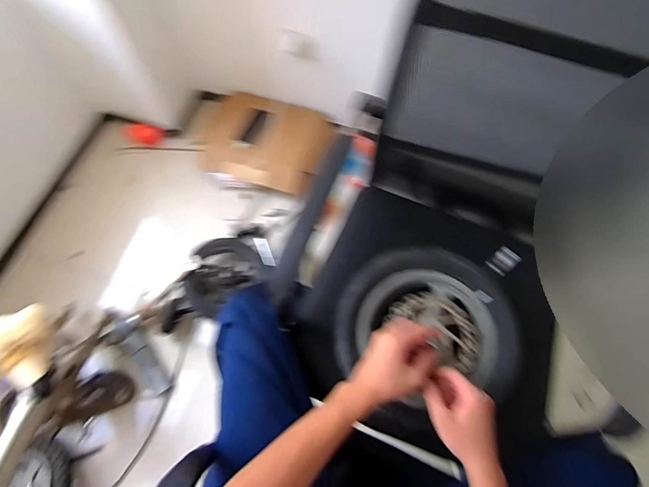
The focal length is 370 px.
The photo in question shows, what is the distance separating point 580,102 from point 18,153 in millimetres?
1479

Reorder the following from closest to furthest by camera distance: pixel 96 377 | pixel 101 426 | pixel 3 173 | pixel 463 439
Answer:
pixel 463 439 → pixel 96 377 → pixel 101 426 → pixel 3 173

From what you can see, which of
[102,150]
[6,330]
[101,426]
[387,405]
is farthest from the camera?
[102,150]

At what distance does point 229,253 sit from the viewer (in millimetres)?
1151

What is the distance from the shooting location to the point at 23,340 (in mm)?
826

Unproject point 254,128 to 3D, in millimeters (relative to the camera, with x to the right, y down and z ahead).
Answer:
(-246, -406, 1304)

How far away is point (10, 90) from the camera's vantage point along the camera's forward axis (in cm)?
108.4

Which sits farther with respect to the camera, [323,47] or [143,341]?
[323,47]

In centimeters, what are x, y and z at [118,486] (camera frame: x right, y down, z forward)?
(-53.4, 63.1, 96.1)

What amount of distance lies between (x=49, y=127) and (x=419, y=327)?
1.335m

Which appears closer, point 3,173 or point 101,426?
point 101,426

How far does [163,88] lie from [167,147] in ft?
0.643

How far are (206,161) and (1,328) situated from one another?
724 mm

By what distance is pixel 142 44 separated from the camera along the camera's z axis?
1.141m

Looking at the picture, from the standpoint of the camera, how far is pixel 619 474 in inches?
22.00

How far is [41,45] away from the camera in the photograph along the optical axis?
109.9 centimetres

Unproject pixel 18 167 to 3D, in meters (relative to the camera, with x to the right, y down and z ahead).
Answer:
(-0.978, -0.241, 1.182)

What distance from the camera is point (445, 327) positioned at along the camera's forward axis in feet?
1.919

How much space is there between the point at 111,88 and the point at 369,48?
88.2cm

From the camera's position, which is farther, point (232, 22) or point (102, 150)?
point (102, 150)

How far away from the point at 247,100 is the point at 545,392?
1.255 meters

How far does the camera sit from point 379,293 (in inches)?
24.48

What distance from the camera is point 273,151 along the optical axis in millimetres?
1200
